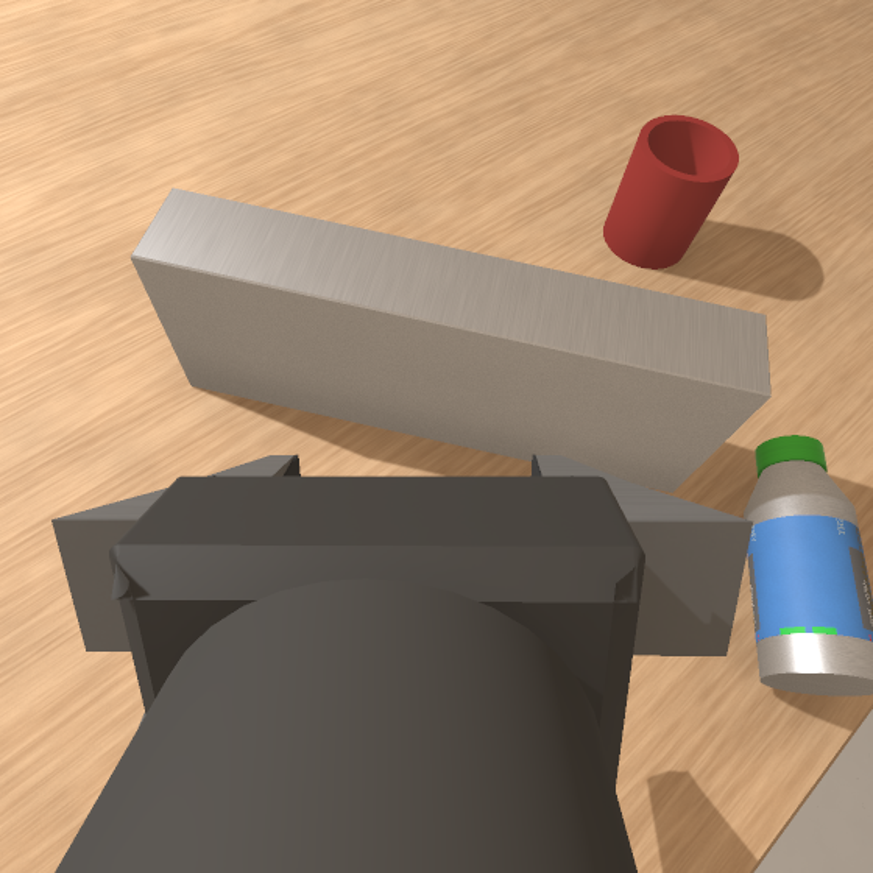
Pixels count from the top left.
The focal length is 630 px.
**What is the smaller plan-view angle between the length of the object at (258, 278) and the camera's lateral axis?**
12°

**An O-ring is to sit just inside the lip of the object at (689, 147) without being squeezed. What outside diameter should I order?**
47 millimeters

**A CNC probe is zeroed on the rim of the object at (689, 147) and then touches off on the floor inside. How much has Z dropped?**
65 millimeters

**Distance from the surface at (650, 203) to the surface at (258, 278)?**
233 millimeters

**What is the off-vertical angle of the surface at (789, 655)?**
31°

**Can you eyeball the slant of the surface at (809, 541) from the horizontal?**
26°

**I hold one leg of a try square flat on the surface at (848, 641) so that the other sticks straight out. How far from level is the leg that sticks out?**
86°

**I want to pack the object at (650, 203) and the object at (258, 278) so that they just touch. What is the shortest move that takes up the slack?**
111 millimeters

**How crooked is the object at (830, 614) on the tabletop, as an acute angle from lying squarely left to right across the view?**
82°

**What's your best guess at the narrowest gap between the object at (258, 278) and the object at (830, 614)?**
29 millimeters

